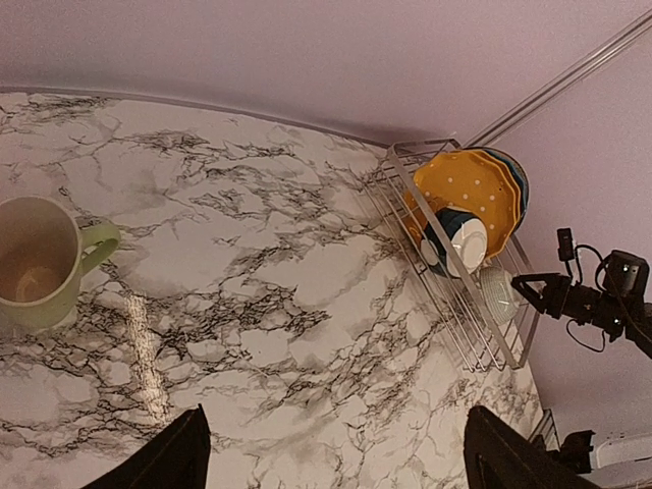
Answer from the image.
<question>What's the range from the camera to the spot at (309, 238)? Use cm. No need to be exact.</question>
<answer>about 46 cm</answer>
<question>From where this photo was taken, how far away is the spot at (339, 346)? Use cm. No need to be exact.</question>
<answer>about 41 cm</answer>
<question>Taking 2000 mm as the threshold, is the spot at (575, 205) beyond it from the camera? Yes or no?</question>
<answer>no</answer>
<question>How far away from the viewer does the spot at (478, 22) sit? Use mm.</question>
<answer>about 457 mm</answer>
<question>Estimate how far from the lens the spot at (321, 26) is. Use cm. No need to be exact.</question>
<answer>about 41 cm</answer>
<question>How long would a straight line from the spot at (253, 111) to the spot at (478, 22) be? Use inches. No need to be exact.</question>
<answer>about 16 in</answer>
